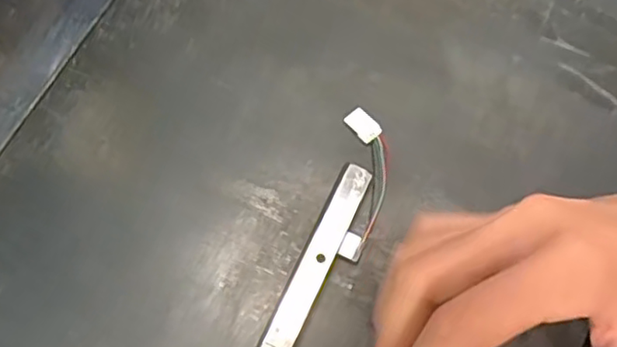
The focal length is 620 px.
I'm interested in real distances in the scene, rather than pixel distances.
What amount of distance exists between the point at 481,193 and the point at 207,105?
147 millimetres

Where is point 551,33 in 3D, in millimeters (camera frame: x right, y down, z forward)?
(133, -77, 338)

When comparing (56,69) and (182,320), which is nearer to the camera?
(182,320)

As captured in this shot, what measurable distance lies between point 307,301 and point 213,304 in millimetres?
46

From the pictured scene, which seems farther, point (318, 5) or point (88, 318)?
point (318, 5)

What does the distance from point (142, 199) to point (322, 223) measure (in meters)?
0.09

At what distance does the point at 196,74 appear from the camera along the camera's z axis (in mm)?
328

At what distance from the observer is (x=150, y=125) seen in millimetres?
321

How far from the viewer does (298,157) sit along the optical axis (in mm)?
318

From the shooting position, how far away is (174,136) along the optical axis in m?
0.32

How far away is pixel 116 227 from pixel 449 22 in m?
0.21

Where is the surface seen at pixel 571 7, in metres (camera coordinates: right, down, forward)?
(0.146, -0.092, 0.343)

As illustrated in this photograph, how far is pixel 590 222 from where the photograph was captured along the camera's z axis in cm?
21.5

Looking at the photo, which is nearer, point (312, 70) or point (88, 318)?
point (88, 318)

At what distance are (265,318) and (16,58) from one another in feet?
0.63

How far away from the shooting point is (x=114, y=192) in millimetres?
312

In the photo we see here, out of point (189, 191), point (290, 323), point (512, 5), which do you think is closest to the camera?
point (290, 323)

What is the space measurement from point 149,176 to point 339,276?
0.11 meters

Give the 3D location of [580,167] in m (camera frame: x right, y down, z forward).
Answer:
(0.136, -0.003, 0.310)

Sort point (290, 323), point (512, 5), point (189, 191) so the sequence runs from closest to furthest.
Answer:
1. point (290, 323)
2. point (189, 191)
3. point (512, 5)

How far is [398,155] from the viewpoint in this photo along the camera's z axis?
316 mm

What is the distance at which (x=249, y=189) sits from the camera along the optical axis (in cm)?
31.2

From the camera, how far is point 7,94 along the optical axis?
0.33 metres
